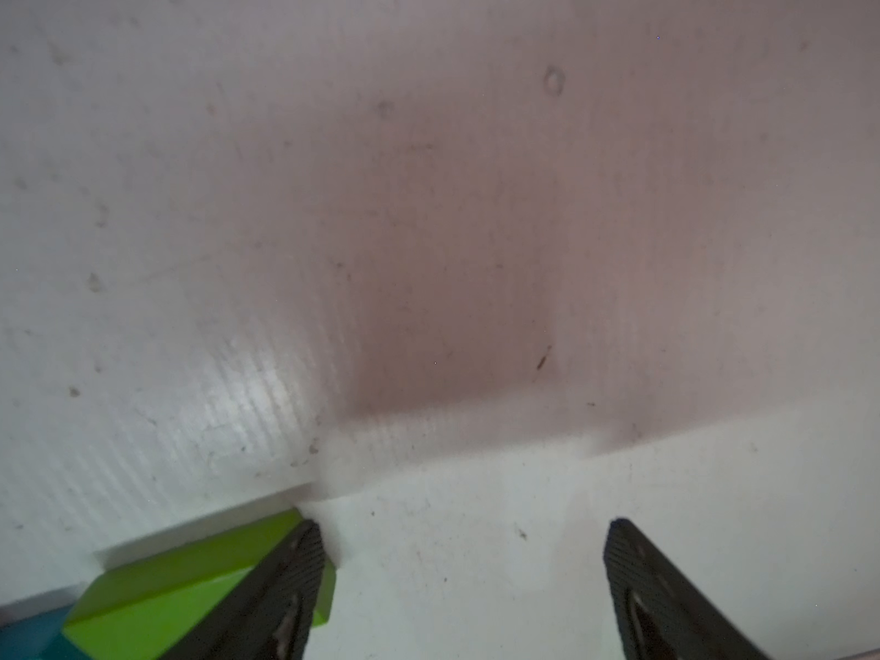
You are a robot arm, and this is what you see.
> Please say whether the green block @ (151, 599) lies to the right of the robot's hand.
No
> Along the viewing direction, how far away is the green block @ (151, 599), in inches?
Roughly 3.8 inches
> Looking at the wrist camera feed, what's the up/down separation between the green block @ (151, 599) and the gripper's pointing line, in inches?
0.5 inches down
